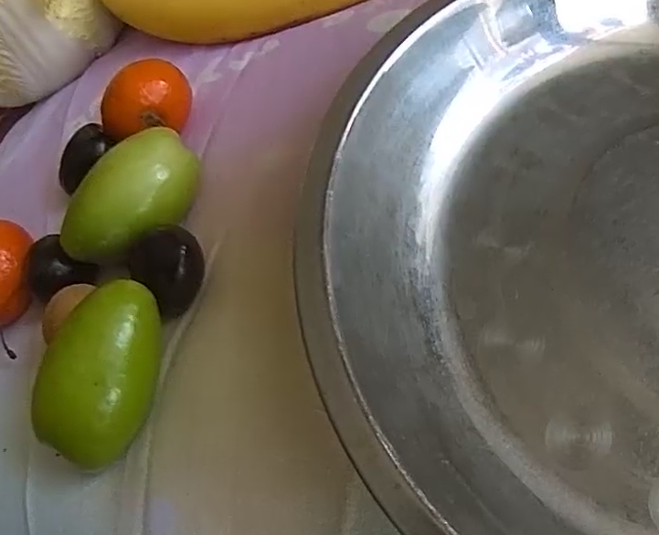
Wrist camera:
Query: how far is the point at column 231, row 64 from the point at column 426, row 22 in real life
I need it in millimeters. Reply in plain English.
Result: distance from the point at column 426, row 22 to the point at column 231, row 64 is roughly 106 millimeters
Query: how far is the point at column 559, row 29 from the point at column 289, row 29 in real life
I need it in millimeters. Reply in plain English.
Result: distance from the point at column 289, row 29 to the point at column 559, row 29 is roughly 119 millimeters
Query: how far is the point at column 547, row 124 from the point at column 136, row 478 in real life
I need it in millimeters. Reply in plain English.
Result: distance from the point at column 136, row 478 to the point at column 547, row 124 is roughly 166 millimeters
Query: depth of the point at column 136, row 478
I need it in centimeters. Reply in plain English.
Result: The range from the camera to the point at column 136, row 478 is 15 centimeters.
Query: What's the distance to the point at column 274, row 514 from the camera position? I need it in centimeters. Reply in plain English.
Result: The point at column 274, row 514 sits 13 centimeters from the camera.
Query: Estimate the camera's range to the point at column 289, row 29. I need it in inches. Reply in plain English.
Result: The distance from the camera to the point at column 289, row 29 is 9 inches.
